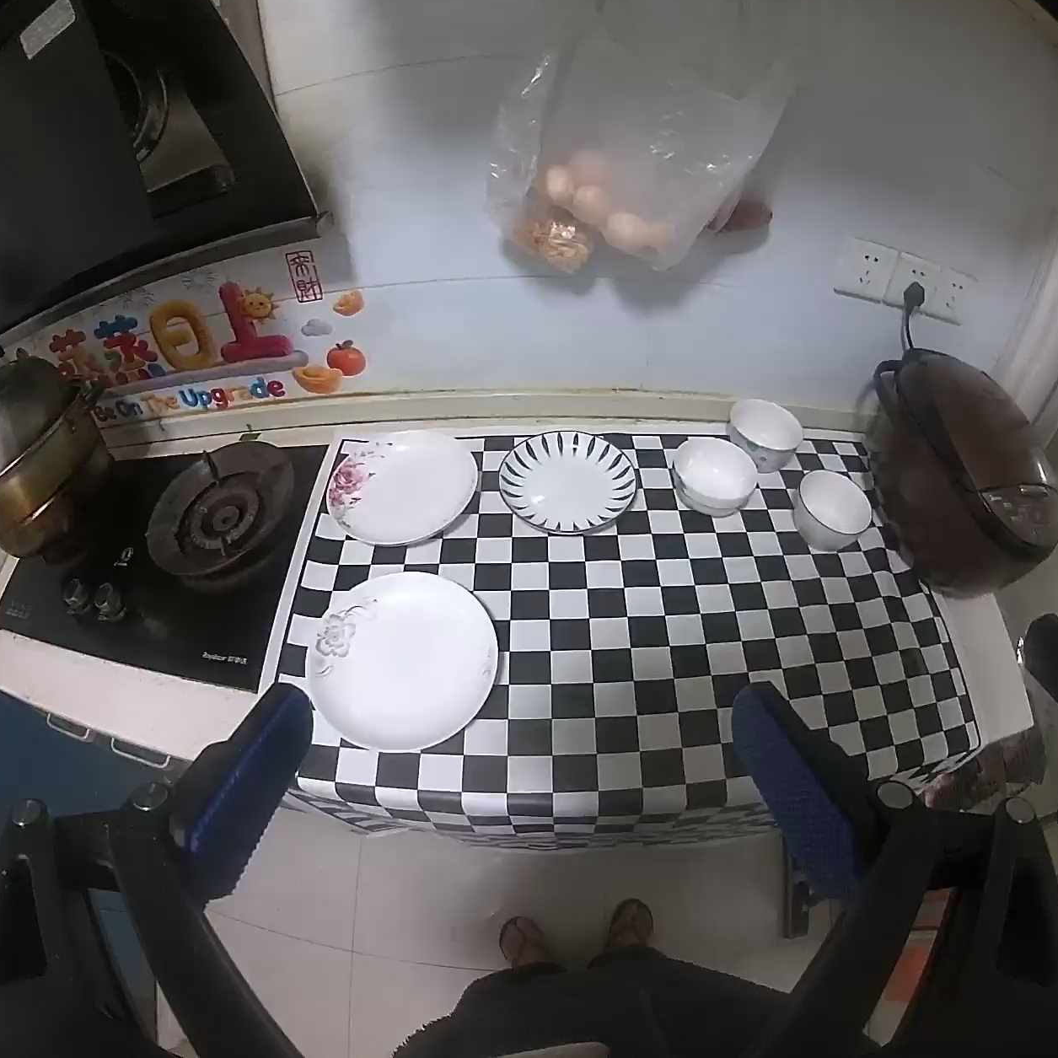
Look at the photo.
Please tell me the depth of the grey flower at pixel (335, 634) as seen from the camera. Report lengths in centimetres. 54.3 centimetres
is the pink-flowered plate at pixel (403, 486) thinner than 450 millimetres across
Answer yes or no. yes
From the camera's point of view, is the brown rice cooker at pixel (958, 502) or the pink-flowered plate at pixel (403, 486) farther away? the pink-flowered plate
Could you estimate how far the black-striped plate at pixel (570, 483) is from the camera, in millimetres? 693 millimetres
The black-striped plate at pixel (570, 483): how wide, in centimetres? 18.4 centimetres
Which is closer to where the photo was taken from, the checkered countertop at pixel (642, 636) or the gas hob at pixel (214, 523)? the checkered countertop
